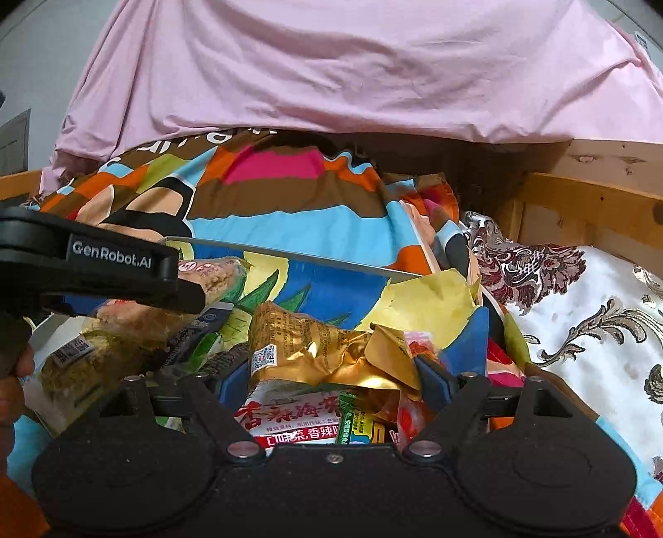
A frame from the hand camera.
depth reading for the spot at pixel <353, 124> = 45.1 cm
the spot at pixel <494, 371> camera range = 17.2 cm
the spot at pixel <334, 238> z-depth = 35.1 cm
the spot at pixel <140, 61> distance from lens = 58.1 cm
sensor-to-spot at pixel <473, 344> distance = 18.7 cm
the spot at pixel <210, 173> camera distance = 41.3 cm
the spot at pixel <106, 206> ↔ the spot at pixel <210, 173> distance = 16.7 cm
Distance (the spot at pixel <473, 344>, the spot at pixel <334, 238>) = 20.9 cm
